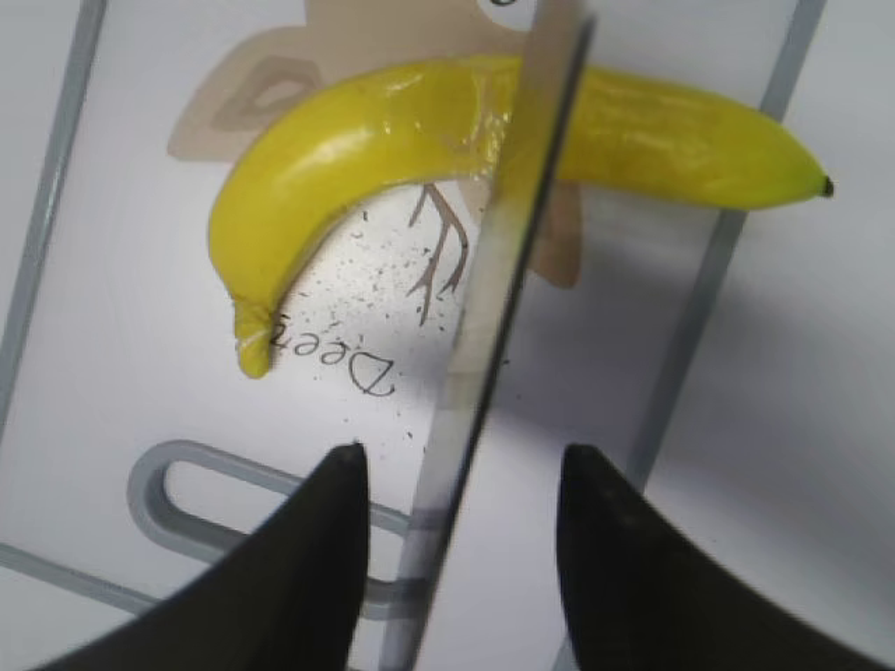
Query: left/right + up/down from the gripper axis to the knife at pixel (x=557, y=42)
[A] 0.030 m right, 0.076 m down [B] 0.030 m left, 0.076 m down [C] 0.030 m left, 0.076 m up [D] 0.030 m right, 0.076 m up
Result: [D] 0.030 m right, 0.076 m up
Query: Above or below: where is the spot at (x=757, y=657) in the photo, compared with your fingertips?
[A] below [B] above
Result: [A] below
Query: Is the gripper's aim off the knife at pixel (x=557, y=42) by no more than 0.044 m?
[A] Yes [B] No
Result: [B] No
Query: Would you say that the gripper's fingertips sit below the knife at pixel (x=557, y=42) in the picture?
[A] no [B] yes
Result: [B] yes
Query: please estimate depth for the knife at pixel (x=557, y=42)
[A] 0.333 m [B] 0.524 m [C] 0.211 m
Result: [C] 0.211 m
